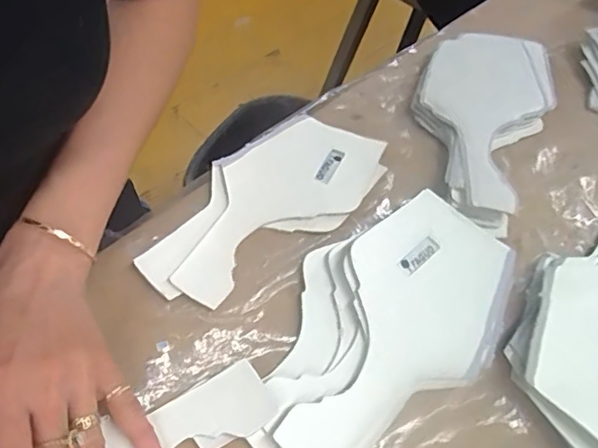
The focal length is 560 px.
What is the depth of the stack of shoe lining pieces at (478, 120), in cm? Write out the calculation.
Opposite edges: (498, 35), (498, 237)
Physical span ≈ 15.9 cm
Apparent span = 237 - 35 = 202 px
Depth = focal length · physical span / apparent span = 560 · 15.9 / 202 = 44.1 cm
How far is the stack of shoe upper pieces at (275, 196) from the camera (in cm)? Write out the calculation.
Opposite edges: (158, 292), (383, 141)
Physical span ≈ 18.8 cm
Apparent span = √((383 - 158)² + (292 - 141)²) = 271 px
Depth = focal length · physical span / apparent span = 560 · 18.8 / 271 = 38.8 cm
